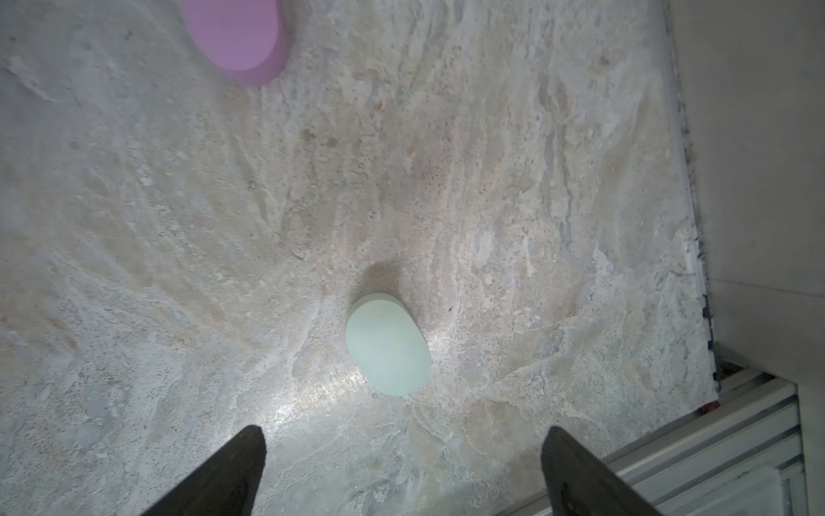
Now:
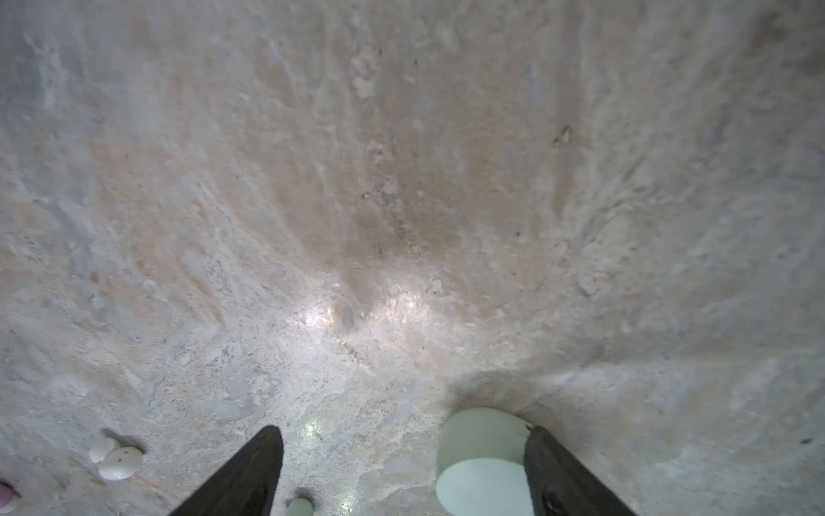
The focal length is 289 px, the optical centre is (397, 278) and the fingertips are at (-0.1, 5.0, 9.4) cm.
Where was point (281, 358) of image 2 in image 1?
[128, 364]
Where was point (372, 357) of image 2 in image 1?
[195, 339]
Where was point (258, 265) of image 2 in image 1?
[100, 294]
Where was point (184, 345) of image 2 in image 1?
[44, 381]
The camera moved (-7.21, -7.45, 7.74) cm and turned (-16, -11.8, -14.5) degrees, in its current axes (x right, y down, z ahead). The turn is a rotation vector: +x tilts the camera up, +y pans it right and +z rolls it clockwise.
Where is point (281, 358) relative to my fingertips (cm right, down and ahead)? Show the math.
Same point in image 1: (128, 364)
Lens distortion: small
Without the rotation = (128, 364) rotated by (16, 11.8, 14.5) degrees = (223, 223)
Disparity in y = 223 - 358 = -135 px
Pixels from centre = 223 - 278 = -55 px
Depth = (focal length * move down - pixels from centre * move ahead) / disparity = (289 * (-7.45) - (-55) * 7.74) / (-135) = (-2153.05 - (-425.7)) / (-135) = -1727.35 / (-135) = 12.8 cm
Right of the camera: about -5.1 cm
Down from the camera: about 3.3 cm
Offset = (right, down, depth) - fingertips = (-5.1, 3.3, 12.8) - (-0.1, 5.0, 9.4) = (-5.0, -1.7, 3.4) cm
Would the fingertips close on that exact spot? no
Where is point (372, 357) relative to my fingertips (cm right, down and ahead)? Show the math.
Same point in image 1: (195, 339)
Lens distortion: small
Without the rotation = (195, 339) rotated by (16, 11.8, 14.5) degrees = (275, 216)
Disparity in y = 216 - 357 = -141 px
Pixels from centre = 216 - 278 = -62 px
Depth = (focal length * move down - pixels from centre * move ahead) / disparity = (289 * (-7.45) - (-62) * 7.74) / (-141) = (-2153.05 - (-479.88)) / (-141) = -1673.17 / (-141) = 11.9 cm
Right of the camera: about -1.0 cm
Down from the camera: about 3.0 cm
Offset = (right, down, depth) - fingertips = (-1.0, 3.0, 11.9) - (-0.1, 5.0, 9.4) = (-0.9, -2.0, 2.5) cm
Would the fingertips close on that exact spot? no
